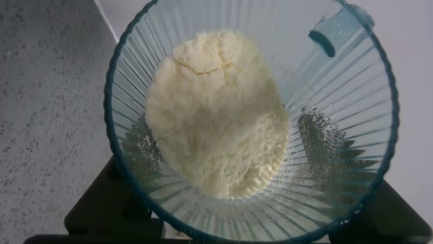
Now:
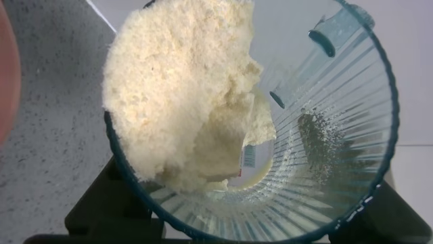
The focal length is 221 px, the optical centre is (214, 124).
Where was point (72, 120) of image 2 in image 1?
[31, 116]
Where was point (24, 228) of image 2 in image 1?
out of view
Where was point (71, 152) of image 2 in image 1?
[15, 153]
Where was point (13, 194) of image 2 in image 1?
out of view
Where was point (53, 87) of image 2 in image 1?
[20, 76]
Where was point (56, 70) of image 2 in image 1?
[32, 60]
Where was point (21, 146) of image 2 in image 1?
out of view
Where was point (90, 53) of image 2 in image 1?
[81, 53]
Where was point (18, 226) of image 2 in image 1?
out of view
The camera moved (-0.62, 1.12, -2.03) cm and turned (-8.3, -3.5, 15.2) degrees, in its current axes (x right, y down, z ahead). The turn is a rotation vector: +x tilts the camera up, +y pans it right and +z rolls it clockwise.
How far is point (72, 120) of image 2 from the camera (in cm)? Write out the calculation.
Same point in image 1: (31, 116)
Lens distortion: small
Without the rotation = (31, 116) rotated by (8.3, 3.5, -15.2) degrees = (53, 130)
Shift in x = 53 − 72 = -19 px
Pixels from centre = 53 − 214 = -161 px
Depth = (focal length × move right − pixels from centre × move ahead) / shift = (221 × (-0.62) − (-161) × (-2.03)) / (-19) = (-137.02 − 326.83) / (-19) = -463.85 / (-19) = 24.4 cm
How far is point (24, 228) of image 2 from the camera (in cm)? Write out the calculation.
Same point in image 1: out of view, so can't triangulate
Depth by eye ≈ 18.2 cm
